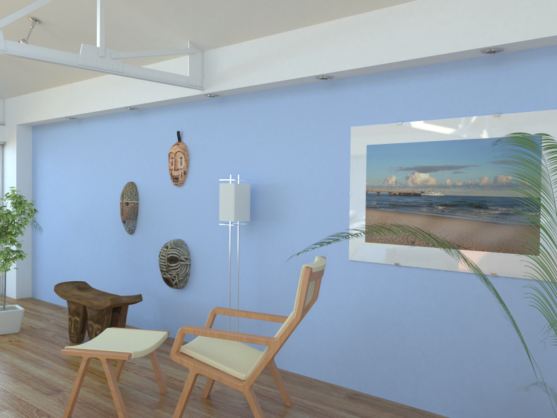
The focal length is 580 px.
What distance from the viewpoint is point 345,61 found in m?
3.86

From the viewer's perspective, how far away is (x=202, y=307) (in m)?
5.18

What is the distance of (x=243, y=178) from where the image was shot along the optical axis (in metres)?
4.81

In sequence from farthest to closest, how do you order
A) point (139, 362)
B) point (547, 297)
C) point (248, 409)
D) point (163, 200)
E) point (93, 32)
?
1. point (163, 200)
2. point (93, 32)
3. point (139, 362)
4. point (248, 409)
5. point (547, 297)

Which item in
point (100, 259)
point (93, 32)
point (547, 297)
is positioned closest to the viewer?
point (547, 297)

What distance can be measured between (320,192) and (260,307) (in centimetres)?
111

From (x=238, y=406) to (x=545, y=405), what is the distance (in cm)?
182

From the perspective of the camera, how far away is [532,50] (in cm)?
325

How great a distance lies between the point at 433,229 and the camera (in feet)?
12.0

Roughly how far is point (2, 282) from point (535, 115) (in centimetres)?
681

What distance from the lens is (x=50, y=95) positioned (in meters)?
6.65

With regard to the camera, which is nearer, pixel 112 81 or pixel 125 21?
pixel 125 21

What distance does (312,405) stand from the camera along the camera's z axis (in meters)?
3.78

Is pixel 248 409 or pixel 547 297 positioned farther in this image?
pixel 248 409

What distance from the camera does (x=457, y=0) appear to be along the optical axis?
3.33 metres

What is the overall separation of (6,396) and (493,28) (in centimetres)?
380

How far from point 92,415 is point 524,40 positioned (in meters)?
3.30

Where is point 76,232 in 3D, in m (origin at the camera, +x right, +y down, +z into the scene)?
(-2.33, 0.27, 6.68)

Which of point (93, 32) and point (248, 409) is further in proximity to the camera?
point (93, 32)

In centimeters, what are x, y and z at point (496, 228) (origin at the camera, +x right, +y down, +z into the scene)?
(127, 11, 338)

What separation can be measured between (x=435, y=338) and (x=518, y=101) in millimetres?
1520

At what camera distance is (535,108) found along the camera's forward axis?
3.24m

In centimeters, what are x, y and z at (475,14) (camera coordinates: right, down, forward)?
(111, -109, 326)
